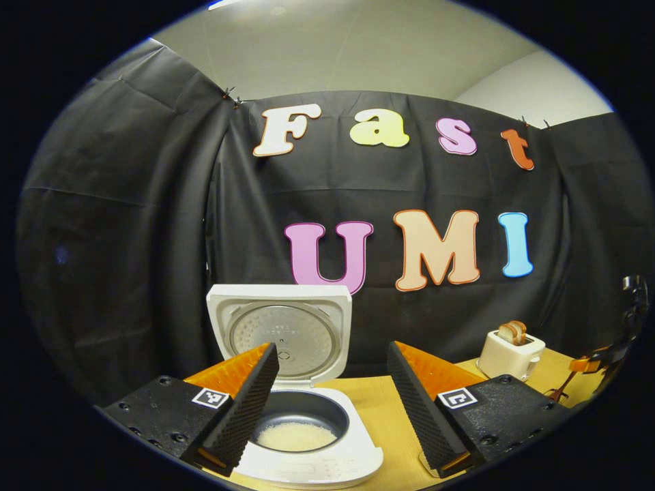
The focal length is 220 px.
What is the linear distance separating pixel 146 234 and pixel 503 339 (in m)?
1.050

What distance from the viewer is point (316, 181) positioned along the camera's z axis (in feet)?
2.442

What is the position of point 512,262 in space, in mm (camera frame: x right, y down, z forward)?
(708, 71, 614)

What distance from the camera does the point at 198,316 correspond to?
60.6 cm

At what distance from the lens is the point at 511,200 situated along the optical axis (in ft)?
2.082

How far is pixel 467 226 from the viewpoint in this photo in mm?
657

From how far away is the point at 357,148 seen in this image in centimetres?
73.3

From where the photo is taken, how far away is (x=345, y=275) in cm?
70.7

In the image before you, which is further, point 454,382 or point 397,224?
point 397,224

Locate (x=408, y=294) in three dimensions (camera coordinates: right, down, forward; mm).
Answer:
(269, 184, 674)

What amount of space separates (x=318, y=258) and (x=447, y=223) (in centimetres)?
46.7

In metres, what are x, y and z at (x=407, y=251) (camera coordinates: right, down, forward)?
(0.261, 0.024, 0.677)

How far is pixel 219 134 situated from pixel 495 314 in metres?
1.396

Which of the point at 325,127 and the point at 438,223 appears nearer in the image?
the point at 438,223

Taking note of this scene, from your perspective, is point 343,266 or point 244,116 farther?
point 244,116

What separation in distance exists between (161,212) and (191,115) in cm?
43.8

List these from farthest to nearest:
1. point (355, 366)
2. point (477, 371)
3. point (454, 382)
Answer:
point (355, 366) → point (477, 371) → point (454, 382)

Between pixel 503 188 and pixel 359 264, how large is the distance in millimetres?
693

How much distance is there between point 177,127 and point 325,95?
0.672 meters

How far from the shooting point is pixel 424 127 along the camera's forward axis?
2.273 feet

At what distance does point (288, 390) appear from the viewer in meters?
0.346

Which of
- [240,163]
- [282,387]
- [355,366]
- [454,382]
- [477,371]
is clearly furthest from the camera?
[240,163]

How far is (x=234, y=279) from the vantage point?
28.34 inches
